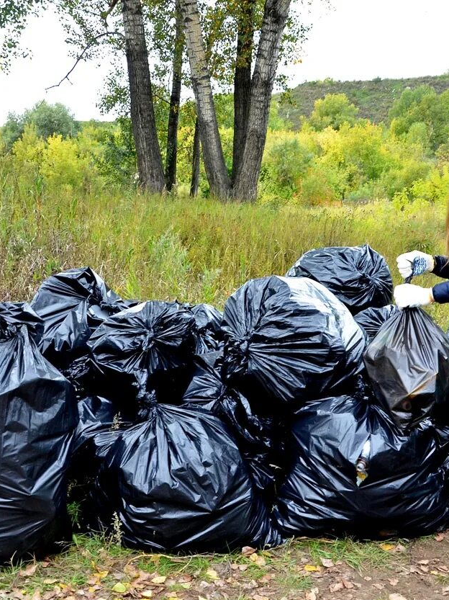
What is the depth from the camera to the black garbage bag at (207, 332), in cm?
312.3
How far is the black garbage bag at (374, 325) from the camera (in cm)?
327.9
